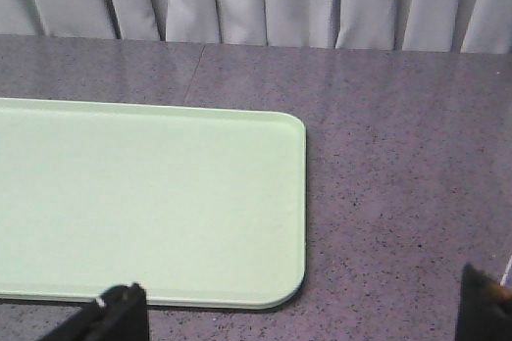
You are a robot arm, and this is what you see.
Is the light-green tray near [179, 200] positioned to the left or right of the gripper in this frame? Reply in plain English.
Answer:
Left, I think.
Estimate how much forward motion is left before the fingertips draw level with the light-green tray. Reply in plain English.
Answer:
0.29 meters along the approach axis.
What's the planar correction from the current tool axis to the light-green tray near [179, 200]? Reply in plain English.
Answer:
Go 0.10 meters left and 0.09 meters down.
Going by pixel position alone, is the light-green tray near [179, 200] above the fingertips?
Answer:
Yes.
